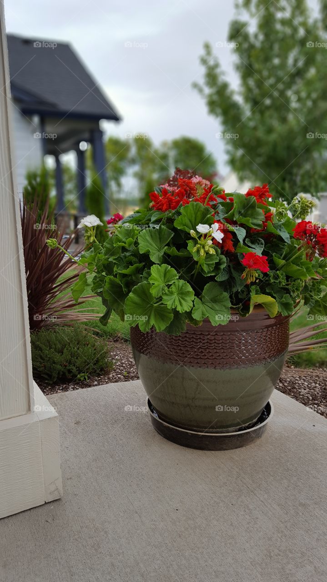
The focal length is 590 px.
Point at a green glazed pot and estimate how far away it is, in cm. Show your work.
Position in the image: (213, 370)
Edge pixels: (143, 385), (286, 353)
Size in pixels = √((286 - 143)² + (385 - 353)²) = 147 px
True size ≈ 38.8 cm
Depth = focal length · true size / size in pixels = 590 · 38.8 / 147 = 155.7 cm
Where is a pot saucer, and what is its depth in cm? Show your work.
Position in the image: (211, 436)
Edge pixels: (158, 433), (264, 430)
Size in pixels = √((264 - 158)² + (433 - 430)²) = 106 px
True size ≈ 29.2 cm
Depth = focal length · true size / size in pixels = 590 · 29.2 / 106 = 162.5 cm
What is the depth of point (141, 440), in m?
1.67
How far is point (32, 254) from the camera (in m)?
2.11
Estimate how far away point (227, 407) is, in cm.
158.3
